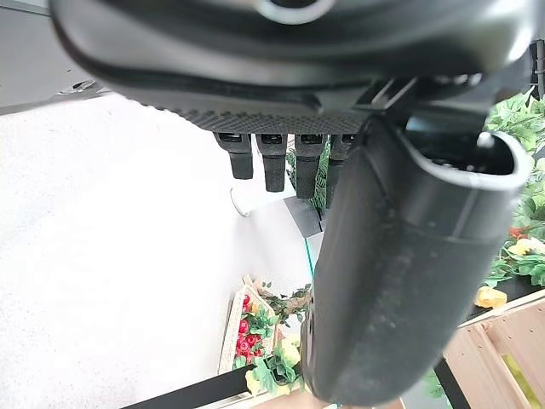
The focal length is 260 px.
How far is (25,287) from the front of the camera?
0.54 meters

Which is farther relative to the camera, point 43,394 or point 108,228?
point 108,228

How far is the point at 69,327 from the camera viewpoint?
584mm

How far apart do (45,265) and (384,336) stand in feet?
2.60

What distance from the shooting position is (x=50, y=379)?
50.3cm

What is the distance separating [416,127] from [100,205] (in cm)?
97.8

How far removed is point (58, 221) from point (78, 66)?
827mm

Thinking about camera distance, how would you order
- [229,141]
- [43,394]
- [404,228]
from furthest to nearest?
[43,394]
[229,141]
[404,228]

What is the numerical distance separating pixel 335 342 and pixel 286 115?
0.07 metres

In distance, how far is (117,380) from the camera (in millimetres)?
629

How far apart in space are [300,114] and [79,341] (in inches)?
30.71

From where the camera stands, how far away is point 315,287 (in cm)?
8.7

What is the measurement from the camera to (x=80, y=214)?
2.422 ft

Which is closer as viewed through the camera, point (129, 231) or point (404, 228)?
point (404, 228)

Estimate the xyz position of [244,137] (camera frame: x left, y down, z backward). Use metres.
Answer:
(0.018, -0.033, -0.113)

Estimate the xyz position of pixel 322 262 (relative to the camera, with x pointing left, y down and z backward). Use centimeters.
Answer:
(-1.2, 1.5, -8.2)

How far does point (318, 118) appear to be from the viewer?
0.208 ft

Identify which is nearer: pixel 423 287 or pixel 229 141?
pixel 423 287

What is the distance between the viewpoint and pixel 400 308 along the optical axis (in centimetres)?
6.4

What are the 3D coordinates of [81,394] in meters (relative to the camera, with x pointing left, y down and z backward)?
(0.434, 0.386, -0.541)

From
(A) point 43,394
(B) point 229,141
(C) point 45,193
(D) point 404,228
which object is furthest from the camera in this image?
(C) point 45,193

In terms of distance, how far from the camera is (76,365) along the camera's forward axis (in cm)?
56.0

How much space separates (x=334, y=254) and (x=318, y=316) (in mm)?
26
